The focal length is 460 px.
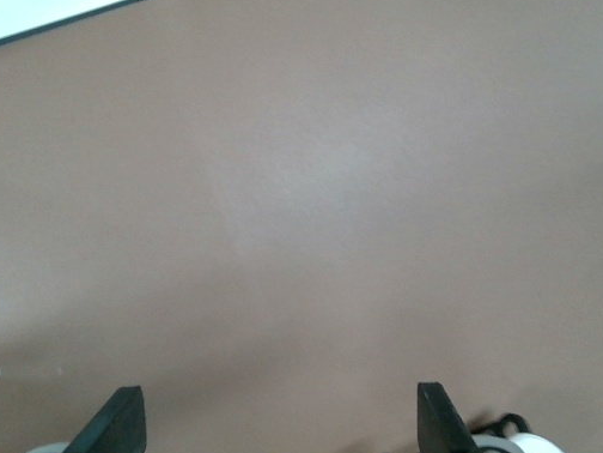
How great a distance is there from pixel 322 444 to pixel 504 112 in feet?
1.61

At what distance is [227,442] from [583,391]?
0.48 meters

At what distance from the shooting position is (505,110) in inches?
23.62

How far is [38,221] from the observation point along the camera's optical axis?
0.56 meters

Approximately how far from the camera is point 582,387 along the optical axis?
0.61m

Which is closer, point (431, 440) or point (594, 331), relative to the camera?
point (431, 440)

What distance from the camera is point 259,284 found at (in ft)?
1.91

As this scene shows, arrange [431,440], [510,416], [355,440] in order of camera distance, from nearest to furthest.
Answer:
[431,440] < [510,416] < [355,440]

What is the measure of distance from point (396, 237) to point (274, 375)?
234 millimetres

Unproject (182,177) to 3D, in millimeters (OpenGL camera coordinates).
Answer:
(-147, 60, -575)

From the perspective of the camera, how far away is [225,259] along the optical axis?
22.85 inches

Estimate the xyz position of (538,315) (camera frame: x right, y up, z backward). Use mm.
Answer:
(317, -119, -607)

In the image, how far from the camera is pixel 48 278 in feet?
1.86

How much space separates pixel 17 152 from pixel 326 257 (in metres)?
0.40

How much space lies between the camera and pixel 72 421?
571 millimetres

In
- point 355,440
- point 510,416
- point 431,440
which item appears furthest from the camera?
point 355,440

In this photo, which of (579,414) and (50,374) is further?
(579,414)

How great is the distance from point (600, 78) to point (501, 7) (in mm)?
165

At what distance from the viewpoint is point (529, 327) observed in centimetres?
60.6

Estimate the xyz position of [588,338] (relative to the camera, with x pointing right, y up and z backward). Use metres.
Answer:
(0.387, -0.151, -0.612)

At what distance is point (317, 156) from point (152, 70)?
229 millimetres

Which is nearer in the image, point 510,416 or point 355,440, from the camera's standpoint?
point 510,416

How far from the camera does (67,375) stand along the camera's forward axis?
0.57m
